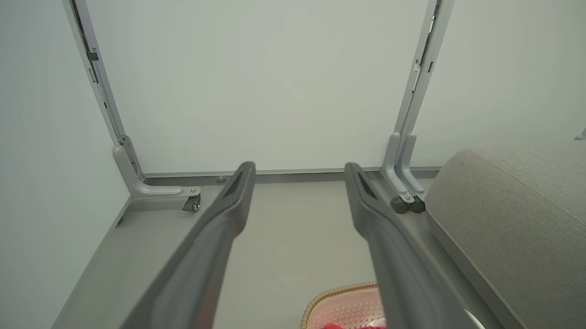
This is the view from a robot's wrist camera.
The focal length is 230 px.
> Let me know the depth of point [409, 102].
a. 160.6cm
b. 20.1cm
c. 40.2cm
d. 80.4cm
d
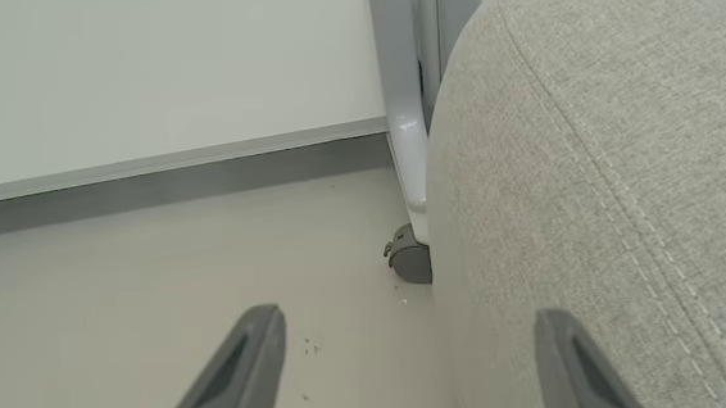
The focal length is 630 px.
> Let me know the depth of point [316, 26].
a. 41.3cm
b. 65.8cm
b
